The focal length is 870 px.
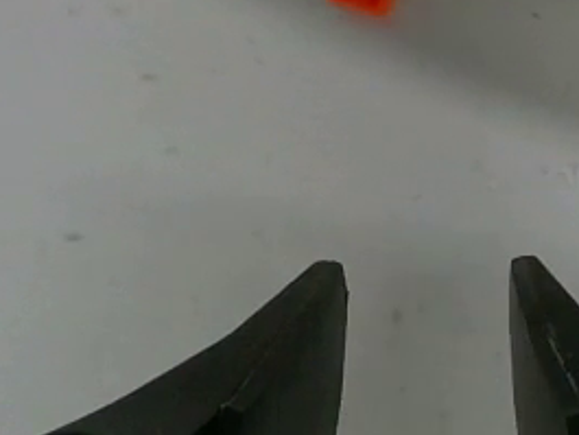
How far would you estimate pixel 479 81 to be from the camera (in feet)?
0.687

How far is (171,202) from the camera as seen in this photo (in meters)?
0.241

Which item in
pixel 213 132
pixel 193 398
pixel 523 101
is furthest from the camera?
pixel 213 132

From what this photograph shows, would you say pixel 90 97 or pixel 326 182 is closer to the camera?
pixel 326 182

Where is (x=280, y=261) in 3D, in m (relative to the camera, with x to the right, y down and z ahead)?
(-0.002, 0.011, 0.230)

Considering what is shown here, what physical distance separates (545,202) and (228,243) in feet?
0.275

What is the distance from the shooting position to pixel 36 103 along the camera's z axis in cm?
25.5

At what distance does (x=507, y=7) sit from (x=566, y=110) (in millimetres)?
30

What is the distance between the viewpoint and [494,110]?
0.208 metres

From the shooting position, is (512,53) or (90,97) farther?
(90,97)

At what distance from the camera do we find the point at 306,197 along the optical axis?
0.227m

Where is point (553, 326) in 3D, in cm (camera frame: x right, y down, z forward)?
(3.3, 1.4, 10.4)

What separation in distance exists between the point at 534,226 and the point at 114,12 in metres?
0.128

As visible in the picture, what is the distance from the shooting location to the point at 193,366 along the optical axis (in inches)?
4.04

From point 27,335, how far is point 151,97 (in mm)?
75

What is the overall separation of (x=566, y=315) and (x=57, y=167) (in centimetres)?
17.6

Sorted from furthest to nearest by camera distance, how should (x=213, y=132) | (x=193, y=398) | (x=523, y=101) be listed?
(x=213, y=132) > (x=523, y=101) > (x=193, y=398)

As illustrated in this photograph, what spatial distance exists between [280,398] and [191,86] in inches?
5.95

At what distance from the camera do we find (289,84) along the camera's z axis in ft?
0.747

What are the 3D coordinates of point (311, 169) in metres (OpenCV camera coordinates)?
(0.006, -0.013, 0.226)

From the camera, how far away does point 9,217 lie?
0.259 metres

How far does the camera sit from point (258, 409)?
8.9 centimetres

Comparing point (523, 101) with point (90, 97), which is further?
point (90, 97)
